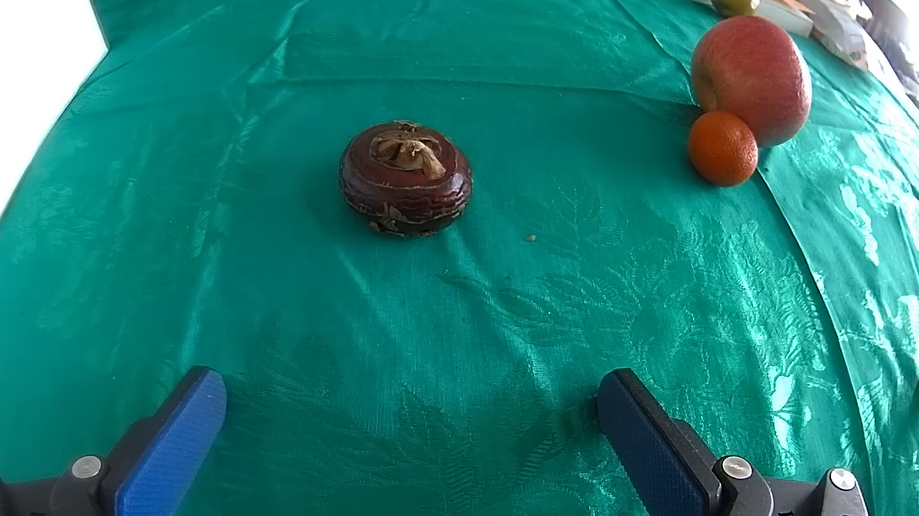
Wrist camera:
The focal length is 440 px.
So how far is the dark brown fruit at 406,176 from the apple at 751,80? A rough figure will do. About 16 centimetres
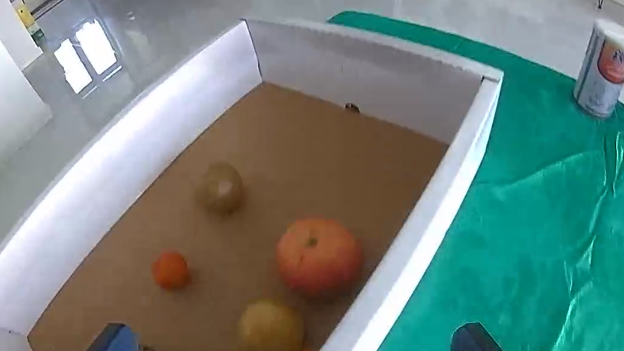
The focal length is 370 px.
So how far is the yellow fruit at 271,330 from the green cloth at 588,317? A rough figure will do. About 27 centimetres
